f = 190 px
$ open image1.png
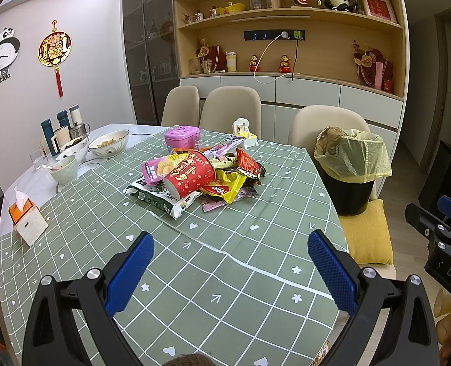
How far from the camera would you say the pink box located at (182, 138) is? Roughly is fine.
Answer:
47 centimetres
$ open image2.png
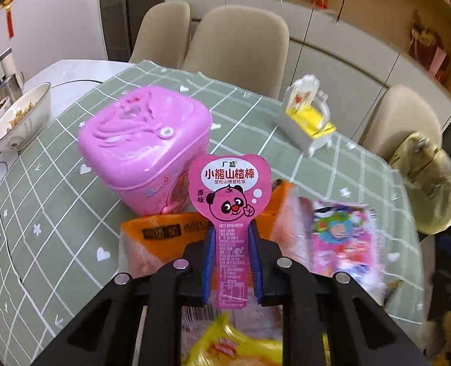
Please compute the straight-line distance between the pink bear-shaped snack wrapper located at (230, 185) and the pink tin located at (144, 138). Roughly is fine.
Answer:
6 centimetres
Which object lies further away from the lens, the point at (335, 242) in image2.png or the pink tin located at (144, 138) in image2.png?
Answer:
The point at (335, 242) in image2.png
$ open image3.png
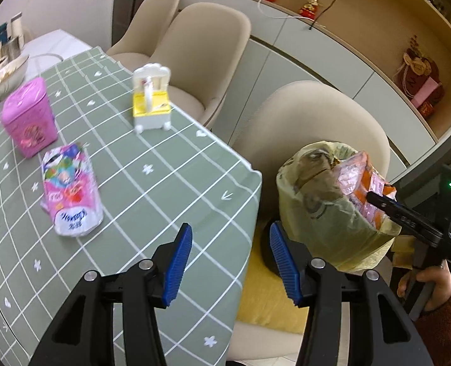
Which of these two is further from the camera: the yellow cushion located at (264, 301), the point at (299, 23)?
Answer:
The point at (299, 23)
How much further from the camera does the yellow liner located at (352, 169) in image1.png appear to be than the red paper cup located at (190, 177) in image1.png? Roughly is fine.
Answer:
14 centimetres
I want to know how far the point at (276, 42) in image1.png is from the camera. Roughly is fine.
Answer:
114 centimetres
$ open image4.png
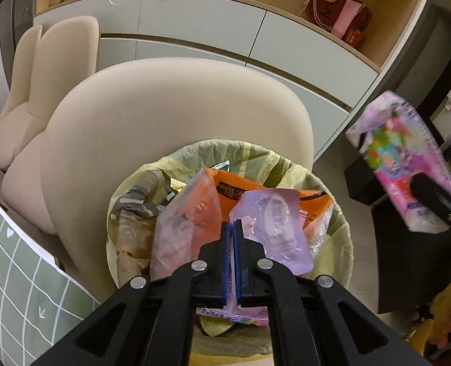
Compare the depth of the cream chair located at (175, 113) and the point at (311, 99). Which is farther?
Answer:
The point at (311, 99)
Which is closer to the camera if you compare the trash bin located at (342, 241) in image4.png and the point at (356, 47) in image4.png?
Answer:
The trash bin located at (342, 241) in image4.png
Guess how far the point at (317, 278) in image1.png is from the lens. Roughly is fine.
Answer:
23 centimetres
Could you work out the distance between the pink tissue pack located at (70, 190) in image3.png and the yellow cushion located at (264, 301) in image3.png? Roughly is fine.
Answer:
44 centimetres
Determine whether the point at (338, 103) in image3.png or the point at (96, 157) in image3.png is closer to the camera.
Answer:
The point at (96, 157) in image3.png
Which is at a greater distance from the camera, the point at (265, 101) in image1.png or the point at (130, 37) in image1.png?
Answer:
The point at (130, 37) in image1.png
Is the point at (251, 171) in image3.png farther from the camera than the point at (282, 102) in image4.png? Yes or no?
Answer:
Yes
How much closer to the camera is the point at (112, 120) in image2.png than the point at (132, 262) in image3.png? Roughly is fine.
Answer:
7 centimetres
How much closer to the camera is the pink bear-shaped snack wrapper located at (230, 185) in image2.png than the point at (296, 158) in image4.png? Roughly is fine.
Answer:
13 centimetres
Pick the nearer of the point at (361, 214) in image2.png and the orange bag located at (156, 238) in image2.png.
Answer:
The orange bag located at (156, 238) in image2.png
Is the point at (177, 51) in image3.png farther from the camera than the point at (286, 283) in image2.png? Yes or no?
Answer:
Yes
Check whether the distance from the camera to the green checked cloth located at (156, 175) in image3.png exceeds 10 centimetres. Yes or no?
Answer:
Yes
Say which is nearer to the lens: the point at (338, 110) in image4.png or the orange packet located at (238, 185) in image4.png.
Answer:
The orange packet located at (238, 185) in image4.png
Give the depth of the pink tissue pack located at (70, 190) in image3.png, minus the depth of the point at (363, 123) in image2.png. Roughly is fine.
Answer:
-59 centimetres
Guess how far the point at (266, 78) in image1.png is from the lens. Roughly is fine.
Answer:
110 centimetres
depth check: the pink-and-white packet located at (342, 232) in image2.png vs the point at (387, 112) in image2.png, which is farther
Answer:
The point at (387, 112) in image2.png
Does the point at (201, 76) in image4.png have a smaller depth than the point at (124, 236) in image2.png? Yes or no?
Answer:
No
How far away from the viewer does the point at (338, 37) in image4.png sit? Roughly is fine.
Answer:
46 centimetres
